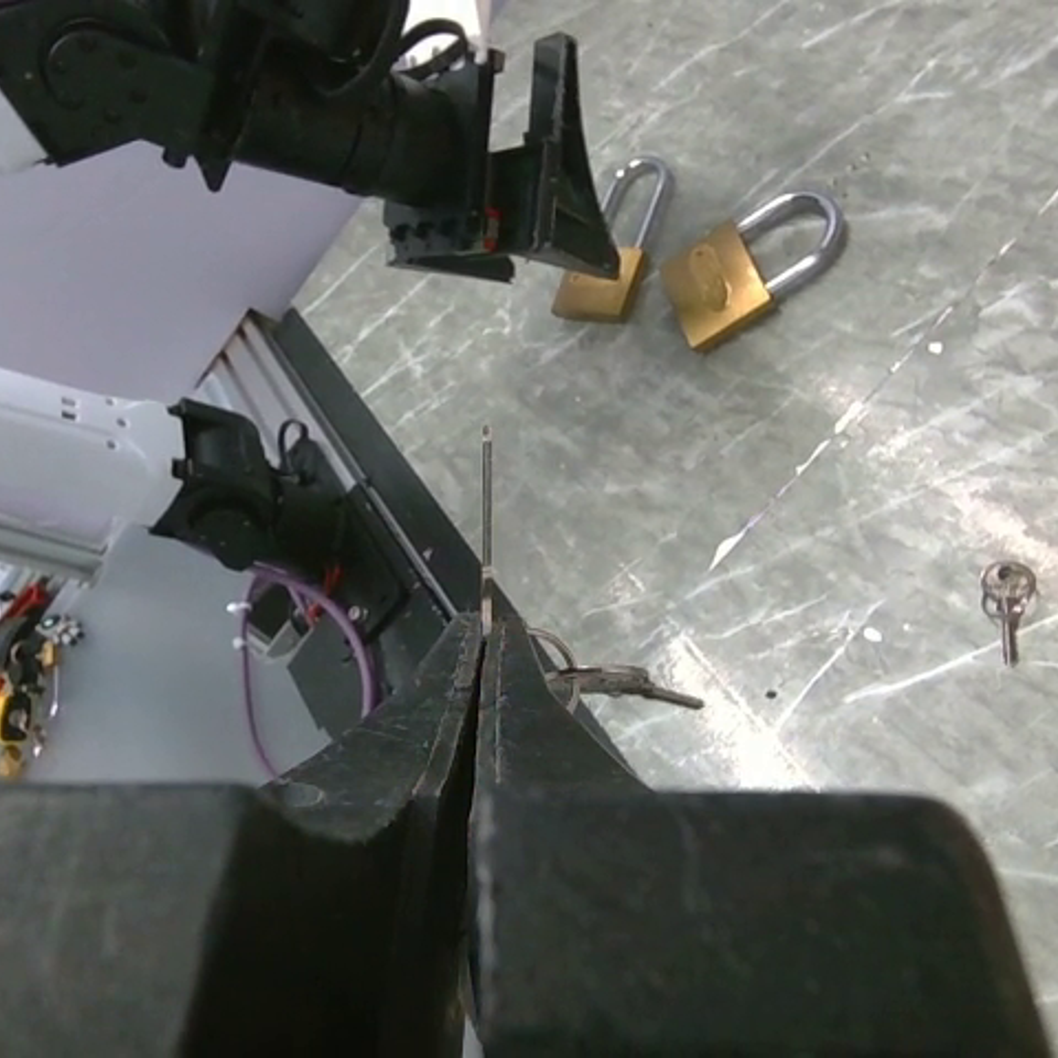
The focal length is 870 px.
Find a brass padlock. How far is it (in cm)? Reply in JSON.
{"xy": [715, 285], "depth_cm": 48.6}
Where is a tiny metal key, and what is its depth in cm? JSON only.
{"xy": [1010, 583], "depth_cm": 36.6}
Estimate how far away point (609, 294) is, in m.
0.54
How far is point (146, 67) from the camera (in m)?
0.32
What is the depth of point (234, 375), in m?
0.81
